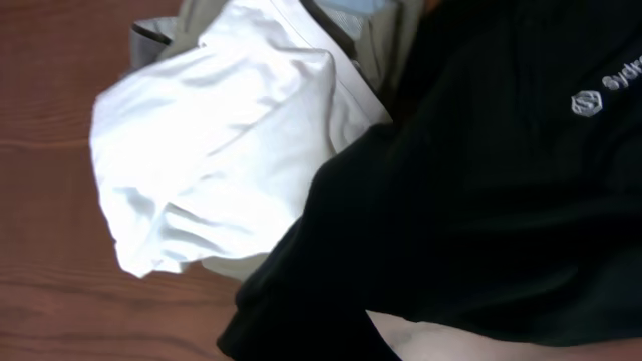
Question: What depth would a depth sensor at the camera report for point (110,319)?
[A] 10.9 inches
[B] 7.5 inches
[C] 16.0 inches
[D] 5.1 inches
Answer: C

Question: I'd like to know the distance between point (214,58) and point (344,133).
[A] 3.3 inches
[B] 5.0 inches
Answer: B

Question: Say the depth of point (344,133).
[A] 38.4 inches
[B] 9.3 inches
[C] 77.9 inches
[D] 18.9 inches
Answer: B

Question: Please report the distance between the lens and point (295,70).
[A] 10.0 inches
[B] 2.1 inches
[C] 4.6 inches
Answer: A

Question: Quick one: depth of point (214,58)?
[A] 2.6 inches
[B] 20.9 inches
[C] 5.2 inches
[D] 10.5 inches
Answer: D

